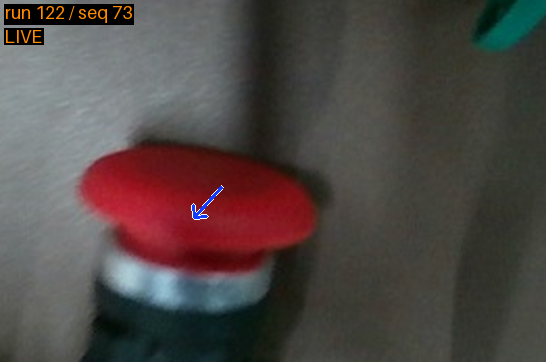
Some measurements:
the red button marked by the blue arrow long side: 1.4 inches
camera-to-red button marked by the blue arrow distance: 4.7 inches
